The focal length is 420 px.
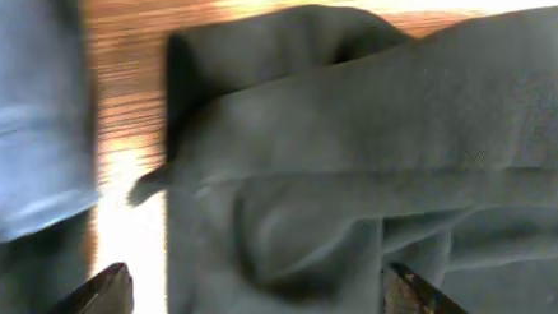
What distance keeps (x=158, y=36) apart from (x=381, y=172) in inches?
3.63

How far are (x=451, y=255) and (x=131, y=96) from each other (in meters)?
0.138

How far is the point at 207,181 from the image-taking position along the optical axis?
0.474 ft

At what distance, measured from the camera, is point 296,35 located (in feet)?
0.468

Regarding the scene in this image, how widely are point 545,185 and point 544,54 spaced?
5.2 centimetres

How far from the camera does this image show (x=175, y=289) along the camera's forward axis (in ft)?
0.490

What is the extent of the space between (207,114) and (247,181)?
0.028 meters

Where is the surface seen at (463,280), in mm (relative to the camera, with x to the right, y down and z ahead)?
(77, 52, 179)

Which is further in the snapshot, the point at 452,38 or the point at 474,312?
the point at 474,312

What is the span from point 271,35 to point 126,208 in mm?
78

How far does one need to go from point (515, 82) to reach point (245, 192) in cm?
11.1

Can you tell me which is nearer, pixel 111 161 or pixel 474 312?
pixel 111 161

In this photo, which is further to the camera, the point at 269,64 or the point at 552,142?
the point at 552,142

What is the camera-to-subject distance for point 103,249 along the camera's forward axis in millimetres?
143

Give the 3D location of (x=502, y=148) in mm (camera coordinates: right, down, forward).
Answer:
(86, -3, 161)

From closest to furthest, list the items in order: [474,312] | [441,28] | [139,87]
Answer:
[139,87], [441,28], [474,312]

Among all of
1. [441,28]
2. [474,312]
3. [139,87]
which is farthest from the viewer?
[474,312]

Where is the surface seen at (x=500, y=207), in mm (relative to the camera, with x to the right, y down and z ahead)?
(90, 20, 173)

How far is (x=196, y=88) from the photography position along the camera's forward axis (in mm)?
140

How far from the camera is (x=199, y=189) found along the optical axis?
14.5 centimetres

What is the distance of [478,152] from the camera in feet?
0.523

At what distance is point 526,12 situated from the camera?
6.33 inches

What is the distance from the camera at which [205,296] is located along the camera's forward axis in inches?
5.98
